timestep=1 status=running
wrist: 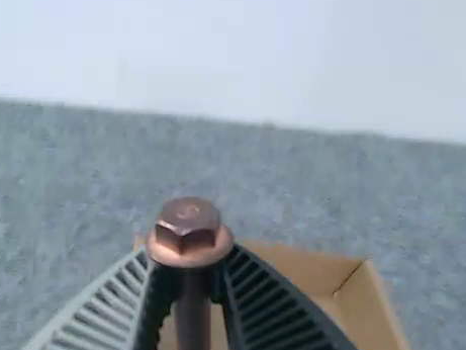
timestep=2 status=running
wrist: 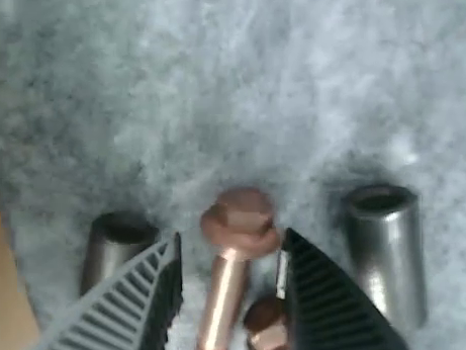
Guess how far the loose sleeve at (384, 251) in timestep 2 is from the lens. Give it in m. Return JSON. {"result_m": 0.105}
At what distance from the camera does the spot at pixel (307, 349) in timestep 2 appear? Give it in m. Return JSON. {"result_m": 0.083}
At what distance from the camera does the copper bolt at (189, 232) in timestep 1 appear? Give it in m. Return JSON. {"result_m": 0.099}
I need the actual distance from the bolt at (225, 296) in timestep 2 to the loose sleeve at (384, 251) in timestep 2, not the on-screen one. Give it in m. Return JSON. {"result_m": 0.041}
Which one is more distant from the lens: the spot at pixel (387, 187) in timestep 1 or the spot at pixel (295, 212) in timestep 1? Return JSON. {"result": "spot at pixel (387, 187) in timestep 1"}
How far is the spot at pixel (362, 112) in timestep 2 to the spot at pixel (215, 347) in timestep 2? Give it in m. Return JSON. {"result_m": 0.073}
